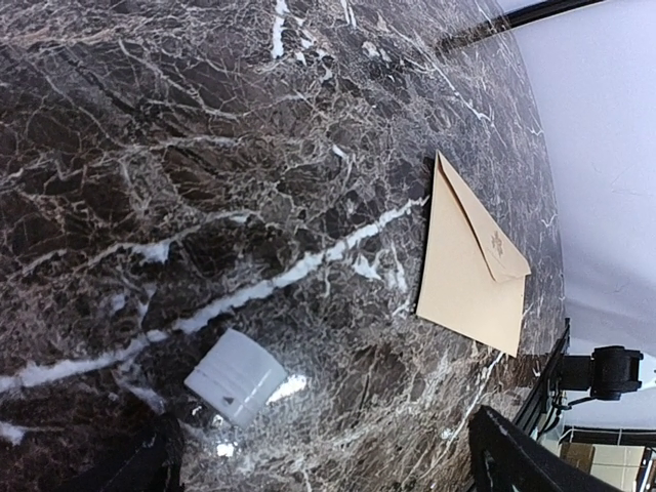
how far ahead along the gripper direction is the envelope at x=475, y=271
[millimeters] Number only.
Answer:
151
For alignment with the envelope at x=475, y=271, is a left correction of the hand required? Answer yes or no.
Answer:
no
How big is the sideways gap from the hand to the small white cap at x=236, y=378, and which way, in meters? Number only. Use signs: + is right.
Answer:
-0.025
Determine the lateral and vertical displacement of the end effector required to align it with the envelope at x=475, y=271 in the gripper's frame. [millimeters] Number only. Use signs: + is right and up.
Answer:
(110, -26)
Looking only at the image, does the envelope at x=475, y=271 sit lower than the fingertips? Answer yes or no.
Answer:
no
